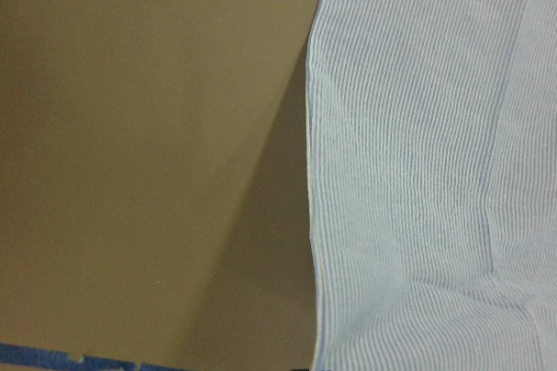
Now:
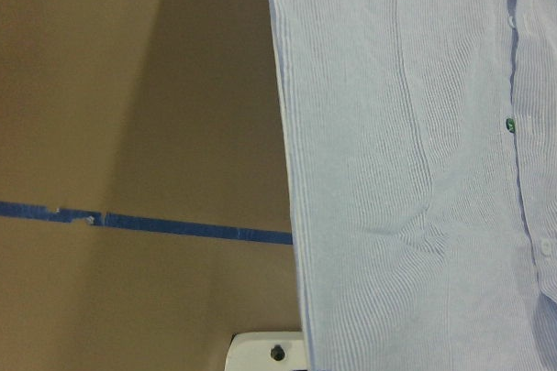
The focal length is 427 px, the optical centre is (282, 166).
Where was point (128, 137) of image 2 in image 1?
[175, 267]
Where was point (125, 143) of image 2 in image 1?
[171, 274]
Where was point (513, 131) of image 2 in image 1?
out of view
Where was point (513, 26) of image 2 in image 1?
out of view
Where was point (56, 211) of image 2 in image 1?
[79, 359]
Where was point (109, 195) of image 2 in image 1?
[146, 341]
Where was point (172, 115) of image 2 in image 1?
[232, 239]
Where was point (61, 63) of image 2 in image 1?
[103, 176]
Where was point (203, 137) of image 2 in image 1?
[268, 267]
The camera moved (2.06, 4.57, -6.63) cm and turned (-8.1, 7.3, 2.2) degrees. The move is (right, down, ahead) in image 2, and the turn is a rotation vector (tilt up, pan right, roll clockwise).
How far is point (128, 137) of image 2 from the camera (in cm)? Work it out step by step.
In image 1: (175, 267)
Lens distortion: small
With the camera's turn undone = (175, 267) rotated by (8.1, -7.3, -2.2) degrees = (121, 213)
Shift in y = 213 - 137 = 76 px
Pixels from centre = 213 - 166 = 47 px
Depth = (focal length * move down - pixels from centre * move ahead) / shift = (427 * 4.57 - 47 * (-6.63)) / 76 = (1951.39 - (-311.61)) / 76 = 2263 / 76 = 29.8 cm
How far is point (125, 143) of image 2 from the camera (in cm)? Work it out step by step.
In image 1: (171, 274)
Lens distortion: small
With the camera's turn undone = (171, 274) rotated by (8.1, -7.3, -2.2) degrees = (118, 220)
Shift in y = 220 - 143 = 77 px
Pixels from centre = 220 - 166 = 54 px
Depth = (focal length * move down - pixels from centre * move ahead) / shift = (427 * 4.57 - 54 * (-6.63)) / 77 = (1951.39 - (-358.02)) / 77 = 2309.41 / 77 = 30.0 cm
